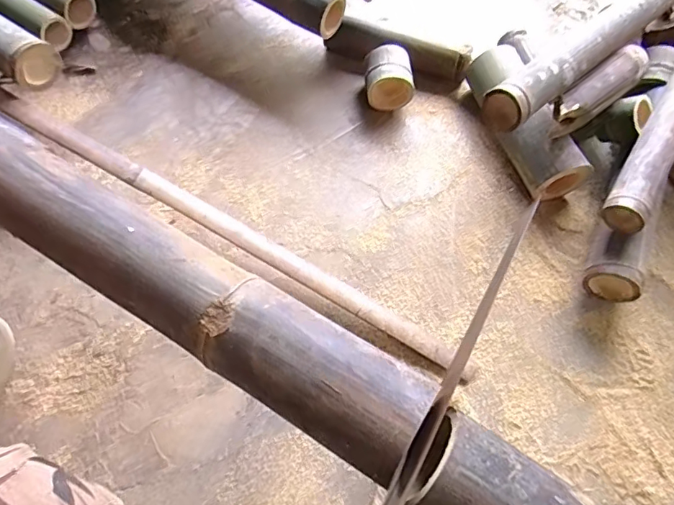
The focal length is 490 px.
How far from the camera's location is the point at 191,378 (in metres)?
0.596

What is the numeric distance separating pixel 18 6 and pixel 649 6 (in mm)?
974

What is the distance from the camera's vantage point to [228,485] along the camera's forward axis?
21.56 inches

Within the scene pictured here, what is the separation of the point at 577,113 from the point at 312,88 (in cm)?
40.6

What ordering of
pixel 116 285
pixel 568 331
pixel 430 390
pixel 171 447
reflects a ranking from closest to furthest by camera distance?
pixel 430 390, pixel 116 285, pixel 171 447, pixel 568 331

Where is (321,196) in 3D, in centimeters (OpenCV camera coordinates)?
(-2.2, -8.2, 71.7)

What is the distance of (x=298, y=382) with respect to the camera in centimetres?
33.4

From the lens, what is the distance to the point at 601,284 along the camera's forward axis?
0.625 metres

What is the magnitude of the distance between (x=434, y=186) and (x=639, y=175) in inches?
10.13

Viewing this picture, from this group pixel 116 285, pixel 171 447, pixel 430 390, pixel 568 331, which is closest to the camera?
pixel 430 390

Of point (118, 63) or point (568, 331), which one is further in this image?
point (118, 63)

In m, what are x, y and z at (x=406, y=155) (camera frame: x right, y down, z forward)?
(0.106, -0.149, 0.754)

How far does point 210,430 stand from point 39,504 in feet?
1.280

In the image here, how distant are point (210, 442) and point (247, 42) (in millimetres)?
647

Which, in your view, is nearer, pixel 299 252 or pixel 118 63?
pixel 299 252

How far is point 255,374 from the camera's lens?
1.132ft

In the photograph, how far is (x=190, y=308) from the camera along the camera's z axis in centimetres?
36.2

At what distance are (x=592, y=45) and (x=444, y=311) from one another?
1.301 ft

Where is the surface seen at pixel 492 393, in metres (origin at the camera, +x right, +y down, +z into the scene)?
(0.189, 0.171, 0.600)

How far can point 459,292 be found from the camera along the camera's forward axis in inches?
26.00

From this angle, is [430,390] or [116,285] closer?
[430,390]

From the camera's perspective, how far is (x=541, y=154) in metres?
0.676

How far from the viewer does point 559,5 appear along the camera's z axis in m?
0.921
